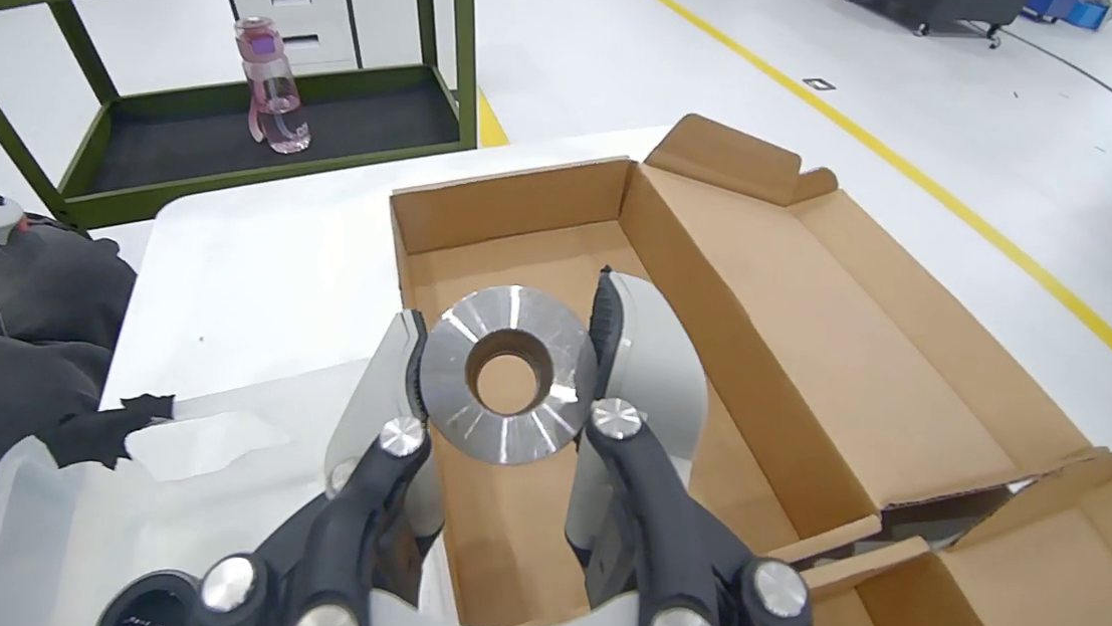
From the image, the width of the metal disc is estimated at 4 centimetres.
